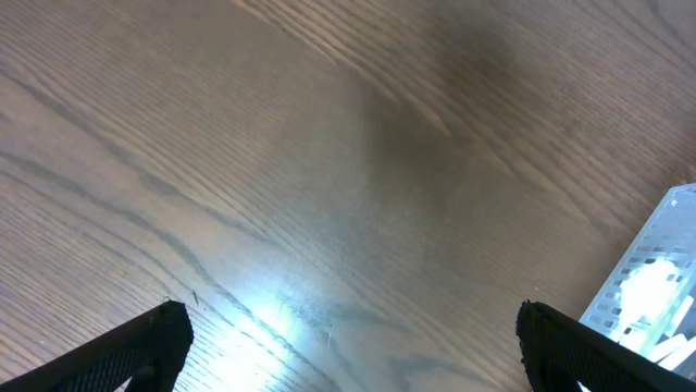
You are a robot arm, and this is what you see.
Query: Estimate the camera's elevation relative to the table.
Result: 34.5 centimeters
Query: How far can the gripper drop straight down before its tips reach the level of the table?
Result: 24.7 centimeters
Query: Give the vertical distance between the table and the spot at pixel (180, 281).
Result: 0.0 centimeters
